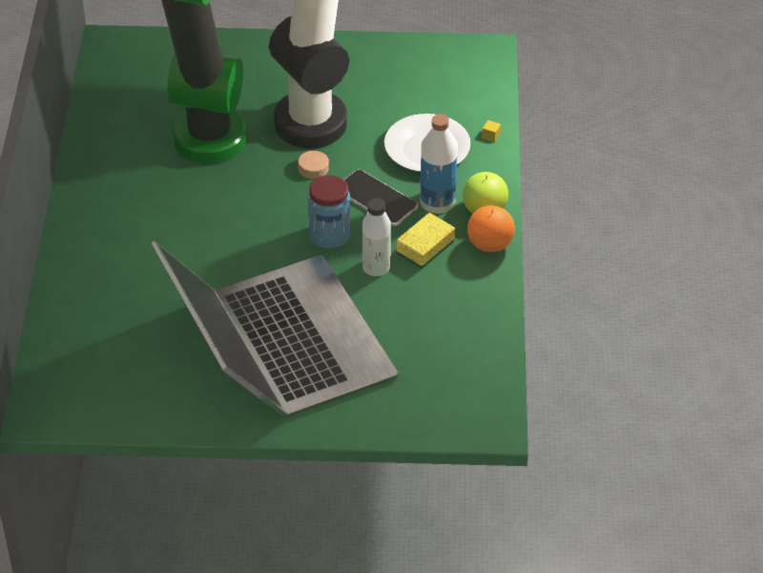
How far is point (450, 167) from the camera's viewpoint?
3.563 metres

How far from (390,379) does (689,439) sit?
103.1 cm

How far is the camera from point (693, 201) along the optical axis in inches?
183.23

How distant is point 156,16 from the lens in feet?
16.755

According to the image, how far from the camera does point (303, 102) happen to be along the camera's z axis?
370.6 centimetres

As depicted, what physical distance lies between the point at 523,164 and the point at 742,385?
0.804 meters

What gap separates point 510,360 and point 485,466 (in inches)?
29.96

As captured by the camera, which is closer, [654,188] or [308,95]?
[308,95]

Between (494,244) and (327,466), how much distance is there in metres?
0.793

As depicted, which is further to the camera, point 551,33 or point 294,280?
point 551,33

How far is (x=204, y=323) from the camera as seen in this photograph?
3.227 meters

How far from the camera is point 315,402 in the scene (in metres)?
3.310

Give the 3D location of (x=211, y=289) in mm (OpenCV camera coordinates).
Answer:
(-291, 6, 3456)

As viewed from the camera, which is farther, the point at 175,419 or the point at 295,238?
the point at 295,238

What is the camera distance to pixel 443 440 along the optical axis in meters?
3.271

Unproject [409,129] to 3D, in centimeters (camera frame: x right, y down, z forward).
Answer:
(5.2, -29.3, 377.4)

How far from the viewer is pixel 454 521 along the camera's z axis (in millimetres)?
4016
